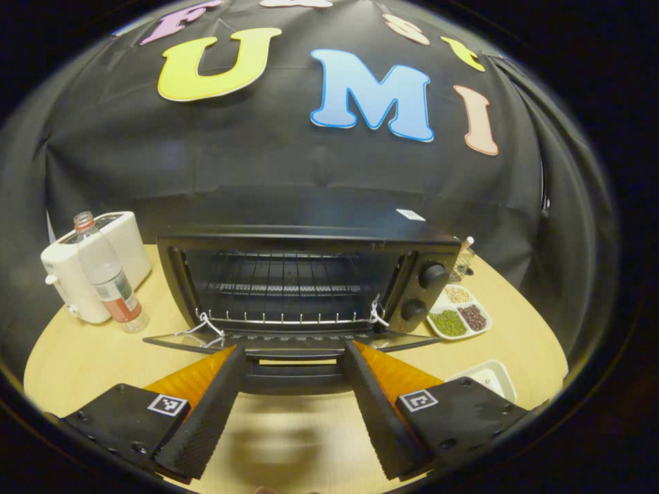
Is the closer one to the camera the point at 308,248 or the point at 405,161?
the point at 308,248

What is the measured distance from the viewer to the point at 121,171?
360mm

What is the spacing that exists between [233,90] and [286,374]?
1.948 ft

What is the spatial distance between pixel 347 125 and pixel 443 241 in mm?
402

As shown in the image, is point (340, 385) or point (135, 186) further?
point (135, 186)

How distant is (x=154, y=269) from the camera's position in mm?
409

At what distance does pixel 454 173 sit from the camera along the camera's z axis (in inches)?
21.64

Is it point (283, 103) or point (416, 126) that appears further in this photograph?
point (416, 126)

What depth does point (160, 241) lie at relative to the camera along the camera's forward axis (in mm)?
171

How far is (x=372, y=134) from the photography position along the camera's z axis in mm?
476

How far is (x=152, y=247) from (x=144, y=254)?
0.156m

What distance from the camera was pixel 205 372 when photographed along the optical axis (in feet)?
0.292

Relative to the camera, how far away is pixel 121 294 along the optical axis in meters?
0.212

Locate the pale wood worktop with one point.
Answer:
(75, 350)

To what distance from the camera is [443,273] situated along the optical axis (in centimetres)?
23.5

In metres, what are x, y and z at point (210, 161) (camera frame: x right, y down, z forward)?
(-0.274, -0.237, 0.432)

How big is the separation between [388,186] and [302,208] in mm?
355

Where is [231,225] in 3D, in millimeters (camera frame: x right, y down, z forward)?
(-97, -25, 203)
